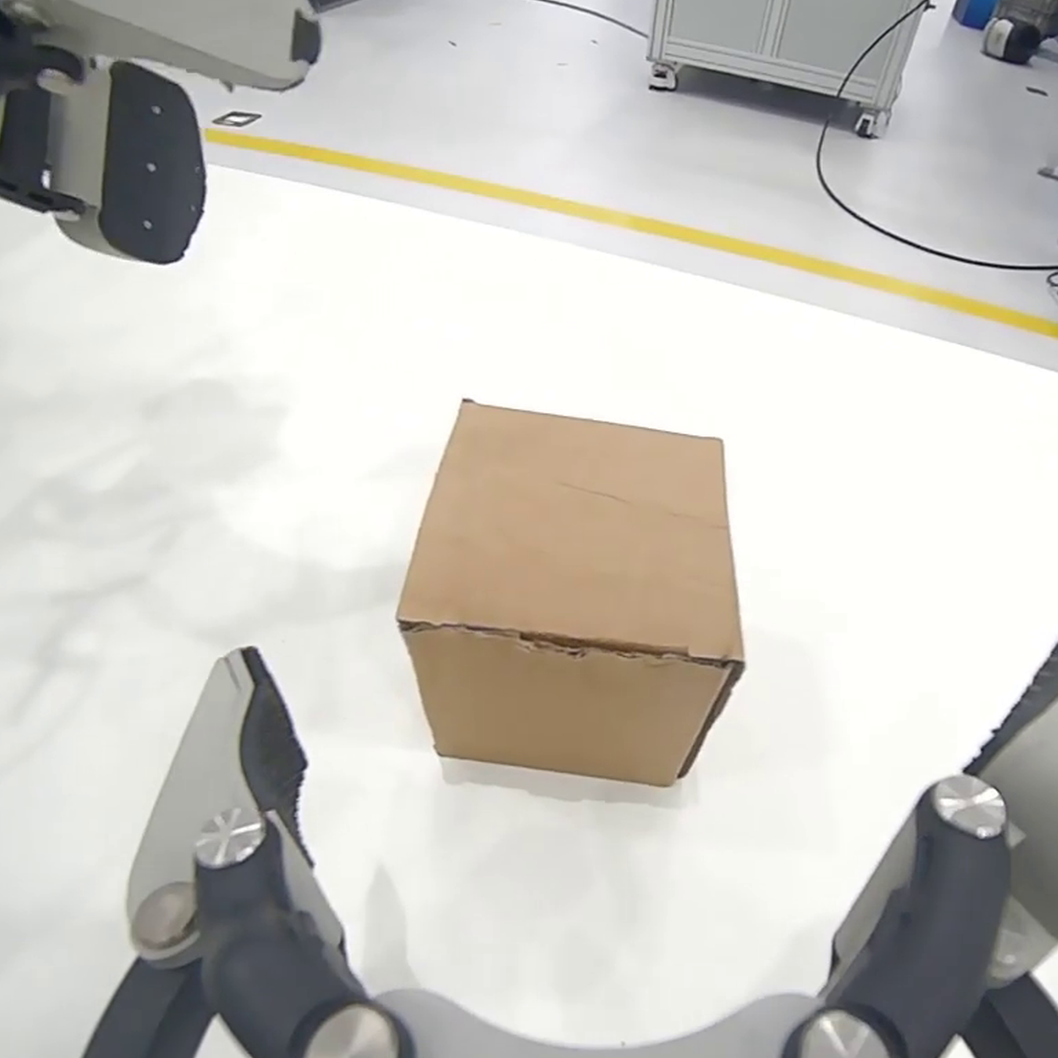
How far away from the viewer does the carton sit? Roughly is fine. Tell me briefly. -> Close to 0.16m.
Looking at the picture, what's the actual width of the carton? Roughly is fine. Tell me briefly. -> About 0.08m across.
